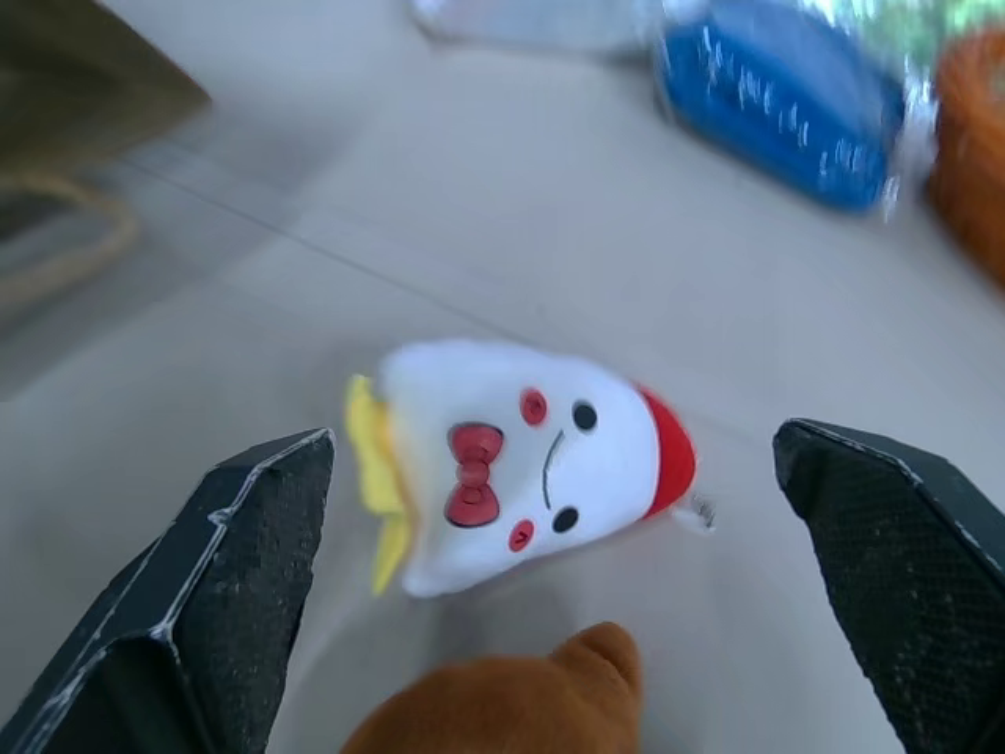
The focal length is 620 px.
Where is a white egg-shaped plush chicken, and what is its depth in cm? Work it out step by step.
Location: (525, 462)
Endpoints: (493, 341), (545, 555)
Span in the image = sqrt((545 - 493)^2 + (555 - 341)^2) = 220 px
Actual span ≈ 6.1 cm
Depth = focal length * actual span / span in the image = 620 * 6.1 / 220 = 17.2 cm
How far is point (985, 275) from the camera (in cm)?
35.3
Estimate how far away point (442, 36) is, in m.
0.360
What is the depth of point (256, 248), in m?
0.232
